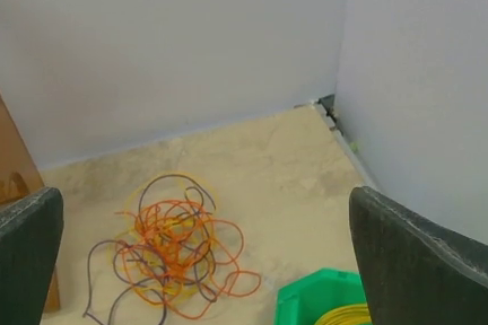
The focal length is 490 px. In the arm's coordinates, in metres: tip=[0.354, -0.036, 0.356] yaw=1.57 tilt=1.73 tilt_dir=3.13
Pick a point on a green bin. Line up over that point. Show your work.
Green bin: at (287, 319)
Spot straight below the gripper: below the image
Offset right in the image ~ 0.034 m
Offset up in the image ~ 0.125 m
Image right, in the arm's axes = (cos(yaw), sin(yaw)) = (cos(1.57), sin(1.57)) = (0.001, 1.000)
Image up, in the arm's axes = (-sin(yaw), cos(yaw)) = (-1.000, 0.001)
Move = offset right * image right + offset up * image up = 0.034 * (0.001, 1.000) + 0.125 * (-1.000, 0.001) = (-0.125, 0.034) m
Goal = tip + move = (0.354, -0.036) + (-0.125, 0.034) = (0.229, -0.002) m
Length of the move = sqrt((-0.125)**2 + 0.034**2) = 0.130 m
Lined up already (within 0.02 m)? 0.130 >= 0.02, so no
